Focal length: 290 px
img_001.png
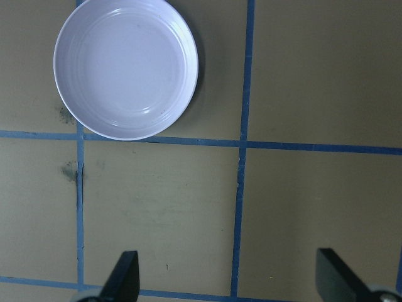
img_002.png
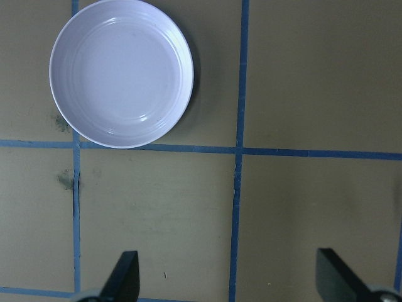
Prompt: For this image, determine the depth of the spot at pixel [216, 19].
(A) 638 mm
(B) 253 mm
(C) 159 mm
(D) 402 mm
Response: (D) 402 mm

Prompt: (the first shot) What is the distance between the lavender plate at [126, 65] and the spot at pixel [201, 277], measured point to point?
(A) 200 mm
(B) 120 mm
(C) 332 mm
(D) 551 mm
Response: (C) 332 mm

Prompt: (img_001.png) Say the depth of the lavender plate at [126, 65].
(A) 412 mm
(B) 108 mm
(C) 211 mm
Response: (A) 412 mm

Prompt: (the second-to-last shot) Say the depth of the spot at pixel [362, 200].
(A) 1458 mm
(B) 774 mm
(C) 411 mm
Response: (C) 411 mm

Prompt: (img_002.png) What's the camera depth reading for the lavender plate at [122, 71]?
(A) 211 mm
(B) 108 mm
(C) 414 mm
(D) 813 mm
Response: (C) 414 mm

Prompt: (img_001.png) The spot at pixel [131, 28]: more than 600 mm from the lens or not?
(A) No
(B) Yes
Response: (A) No

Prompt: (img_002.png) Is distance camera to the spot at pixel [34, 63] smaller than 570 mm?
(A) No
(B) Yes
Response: (B) Yes

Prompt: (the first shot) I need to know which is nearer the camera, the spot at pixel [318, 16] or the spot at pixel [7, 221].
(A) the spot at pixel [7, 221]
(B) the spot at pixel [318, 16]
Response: (B) the spot at pixel [318, 16]

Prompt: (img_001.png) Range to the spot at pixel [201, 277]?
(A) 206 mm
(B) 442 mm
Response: (B) 442 mm

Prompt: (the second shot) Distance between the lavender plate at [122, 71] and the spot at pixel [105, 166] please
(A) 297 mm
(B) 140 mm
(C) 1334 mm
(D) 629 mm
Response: (B) 140 mm

